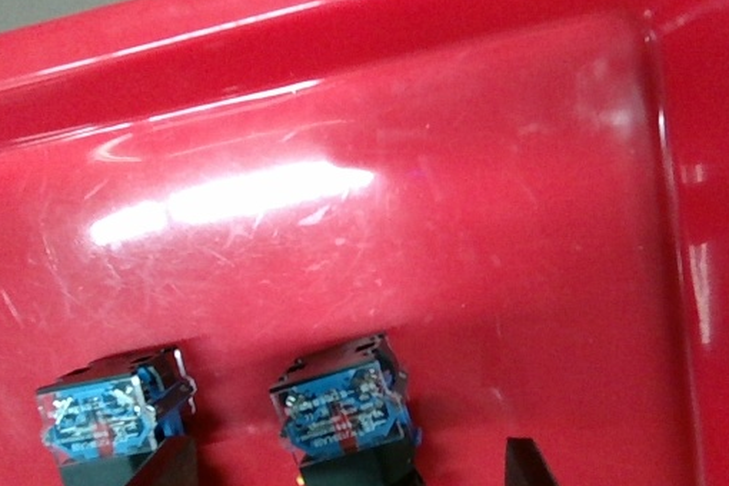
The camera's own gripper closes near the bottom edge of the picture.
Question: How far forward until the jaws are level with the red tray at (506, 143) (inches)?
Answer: 0.3 inches

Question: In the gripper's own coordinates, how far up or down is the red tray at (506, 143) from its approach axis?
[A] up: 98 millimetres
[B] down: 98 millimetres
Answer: [A]

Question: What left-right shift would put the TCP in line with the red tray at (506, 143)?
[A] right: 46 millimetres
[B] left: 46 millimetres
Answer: [A]

